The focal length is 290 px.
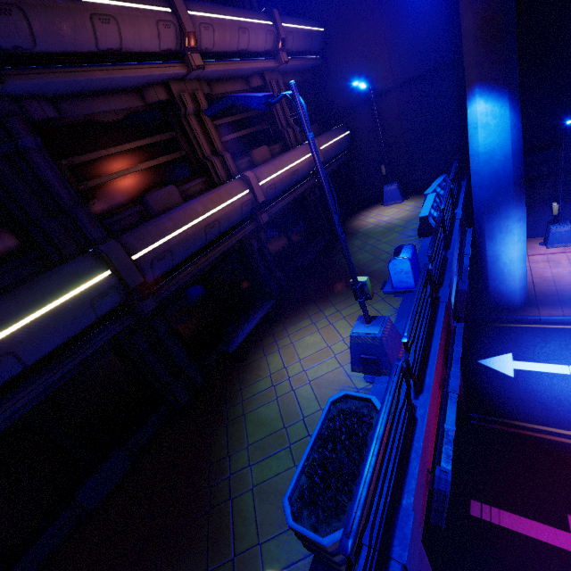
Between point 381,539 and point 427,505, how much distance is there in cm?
553

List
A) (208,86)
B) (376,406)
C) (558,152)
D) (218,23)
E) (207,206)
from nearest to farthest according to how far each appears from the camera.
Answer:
(376,406) → (207,206) → (218,23) → (208,86) → (558,152)

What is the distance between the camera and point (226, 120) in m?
10.2

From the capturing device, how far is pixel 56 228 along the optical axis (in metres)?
5.67

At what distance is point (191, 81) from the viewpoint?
8.54 meters

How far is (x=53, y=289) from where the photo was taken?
5098 millimetres

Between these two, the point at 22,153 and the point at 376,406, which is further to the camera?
the point at 22,153

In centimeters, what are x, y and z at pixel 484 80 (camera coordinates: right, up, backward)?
(721, 741, -1033)

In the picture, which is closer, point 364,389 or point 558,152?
point 364,389

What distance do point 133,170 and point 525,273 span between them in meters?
14.2

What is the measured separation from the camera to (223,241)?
8.73m

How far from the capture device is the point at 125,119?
743 cm

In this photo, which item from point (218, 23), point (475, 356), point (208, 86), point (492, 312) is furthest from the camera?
point (492, 312)

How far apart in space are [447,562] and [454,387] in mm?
4924

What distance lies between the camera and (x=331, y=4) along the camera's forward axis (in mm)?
13320

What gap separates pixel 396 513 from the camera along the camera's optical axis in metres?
3.88

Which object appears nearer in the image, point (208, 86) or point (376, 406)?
point (376, 406)

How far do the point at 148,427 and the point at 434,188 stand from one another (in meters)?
14.1

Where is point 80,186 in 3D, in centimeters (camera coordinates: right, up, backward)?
(-466, 226, -650)

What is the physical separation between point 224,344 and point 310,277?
4.96 meters

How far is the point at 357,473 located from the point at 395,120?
16.0 m

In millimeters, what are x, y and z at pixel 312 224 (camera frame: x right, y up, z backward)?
(1352, 3037, -14188)

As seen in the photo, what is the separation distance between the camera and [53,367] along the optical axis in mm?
5270
